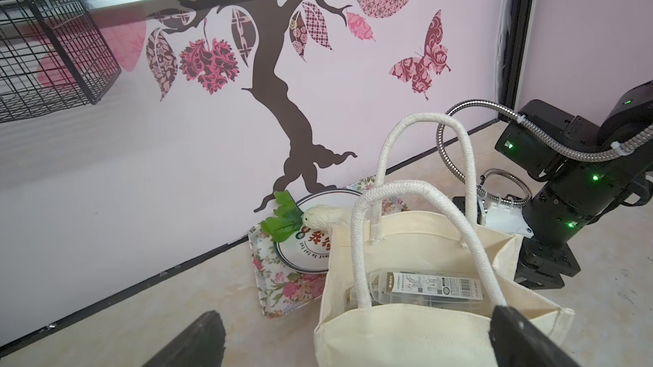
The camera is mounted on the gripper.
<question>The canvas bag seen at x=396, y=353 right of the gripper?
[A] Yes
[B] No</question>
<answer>[A] Yes</answer>
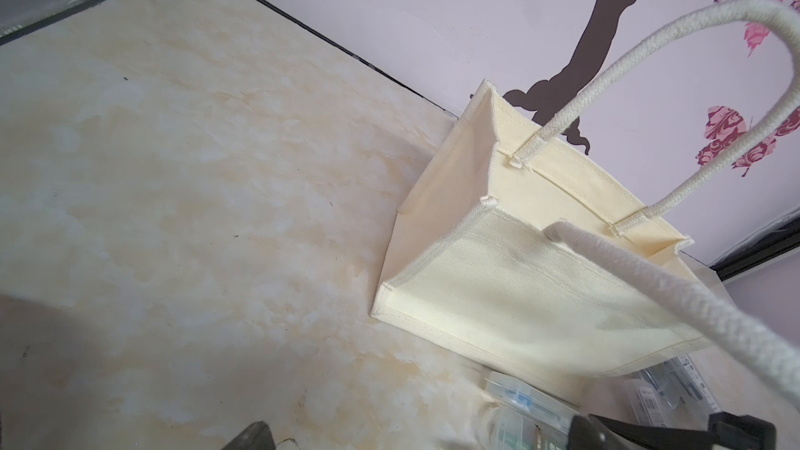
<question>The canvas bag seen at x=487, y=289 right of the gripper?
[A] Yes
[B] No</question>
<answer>[A] Yes</answer>
